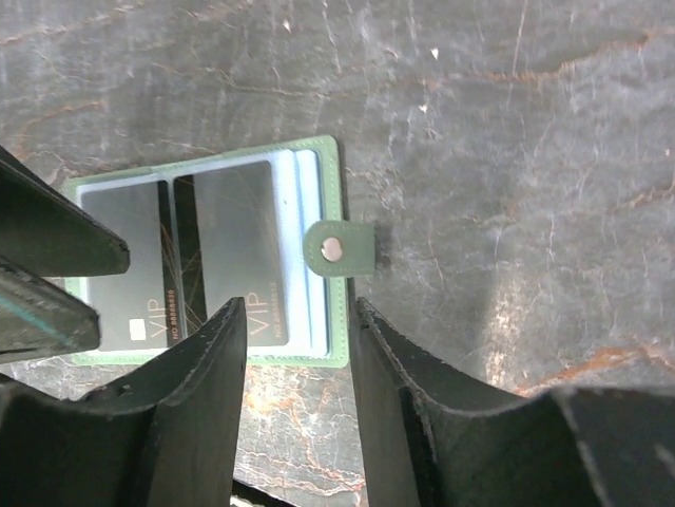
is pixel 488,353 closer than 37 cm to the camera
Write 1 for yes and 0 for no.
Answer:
1
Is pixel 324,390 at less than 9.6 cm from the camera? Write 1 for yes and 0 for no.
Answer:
0
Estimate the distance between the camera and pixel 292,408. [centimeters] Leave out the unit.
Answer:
21.6
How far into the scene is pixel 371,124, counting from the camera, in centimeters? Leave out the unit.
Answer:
20.7
